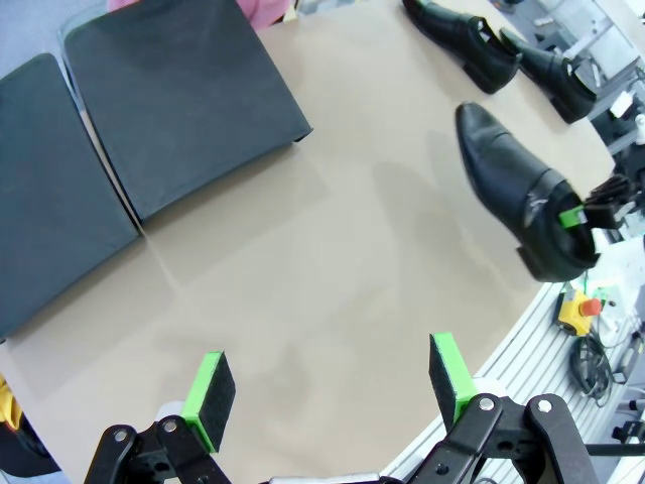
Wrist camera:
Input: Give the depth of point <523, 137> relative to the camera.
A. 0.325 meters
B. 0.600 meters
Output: B
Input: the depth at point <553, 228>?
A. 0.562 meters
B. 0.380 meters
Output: B
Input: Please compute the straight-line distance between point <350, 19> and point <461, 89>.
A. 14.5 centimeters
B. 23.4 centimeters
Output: B
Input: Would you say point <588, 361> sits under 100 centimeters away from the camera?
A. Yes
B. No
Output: A
